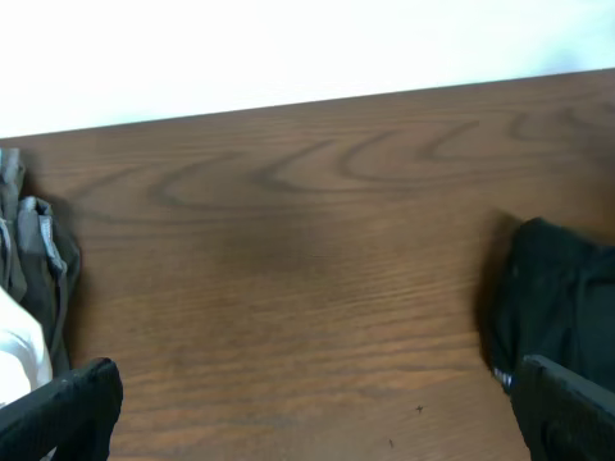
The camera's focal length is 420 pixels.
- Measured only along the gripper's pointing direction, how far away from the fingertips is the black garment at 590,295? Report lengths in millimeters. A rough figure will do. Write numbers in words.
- two hundred thirty-one millimetres
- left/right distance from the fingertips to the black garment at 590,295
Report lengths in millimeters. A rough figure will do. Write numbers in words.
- two hundred thirty-nine millimetres to the right
